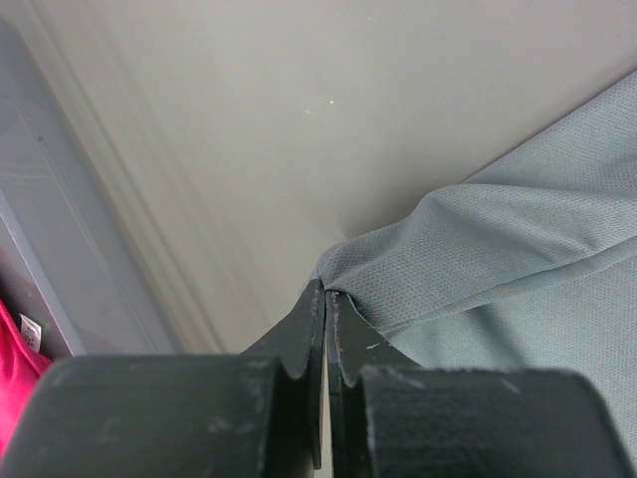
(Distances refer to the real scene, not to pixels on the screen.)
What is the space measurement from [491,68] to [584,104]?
0.044 metres

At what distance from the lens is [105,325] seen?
29.3 cm

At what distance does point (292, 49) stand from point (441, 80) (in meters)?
0.085

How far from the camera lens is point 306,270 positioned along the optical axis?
0.754 feet

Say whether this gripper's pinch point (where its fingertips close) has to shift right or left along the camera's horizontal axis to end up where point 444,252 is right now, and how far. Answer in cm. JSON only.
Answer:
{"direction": "right", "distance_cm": 4.8}

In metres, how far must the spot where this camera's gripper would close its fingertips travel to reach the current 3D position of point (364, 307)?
0.018

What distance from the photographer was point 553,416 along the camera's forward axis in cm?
3.1

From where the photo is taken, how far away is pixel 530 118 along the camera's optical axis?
7.06 inches

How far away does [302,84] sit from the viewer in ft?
0.711

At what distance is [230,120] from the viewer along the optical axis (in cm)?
23.6

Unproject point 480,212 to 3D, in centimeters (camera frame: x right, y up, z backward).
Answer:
(7.1, 1.2, -17.5)

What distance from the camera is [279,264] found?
0.235 metres

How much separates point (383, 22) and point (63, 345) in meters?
0.332

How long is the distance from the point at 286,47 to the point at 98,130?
155 mm

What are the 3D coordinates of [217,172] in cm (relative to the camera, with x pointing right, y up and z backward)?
(-6.6, 4.2, -24.3)

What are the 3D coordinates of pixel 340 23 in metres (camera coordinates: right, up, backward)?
(0.009, 0.115, -0.205)

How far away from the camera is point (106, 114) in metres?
0.271

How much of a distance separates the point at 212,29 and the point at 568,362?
10.43 inches

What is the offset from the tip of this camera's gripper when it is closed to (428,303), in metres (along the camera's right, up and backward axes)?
(0.040, -0.006, -0.002)

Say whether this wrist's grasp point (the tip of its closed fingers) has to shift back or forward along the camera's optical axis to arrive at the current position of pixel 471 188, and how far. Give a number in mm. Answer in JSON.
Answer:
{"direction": "forward", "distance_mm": 26}

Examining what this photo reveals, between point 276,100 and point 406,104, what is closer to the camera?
point 406,104

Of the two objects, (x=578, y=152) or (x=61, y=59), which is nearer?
(x=578, y=152)

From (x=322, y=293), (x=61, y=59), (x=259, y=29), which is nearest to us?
(x=322, y=293)

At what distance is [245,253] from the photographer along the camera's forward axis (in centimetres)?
24.3

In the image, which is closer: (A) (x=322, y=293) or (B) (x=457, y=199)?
(A) (x=322, y=293)

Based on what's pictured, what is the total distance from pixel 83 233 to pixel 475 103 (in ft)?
0.929

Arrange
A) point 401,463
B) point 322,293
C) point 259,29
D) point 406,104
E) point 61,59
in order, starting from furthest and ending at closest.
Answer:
1. point 61,59
2. point 259,29
3. point 406,104
4. point 322,293
5. point 401,463
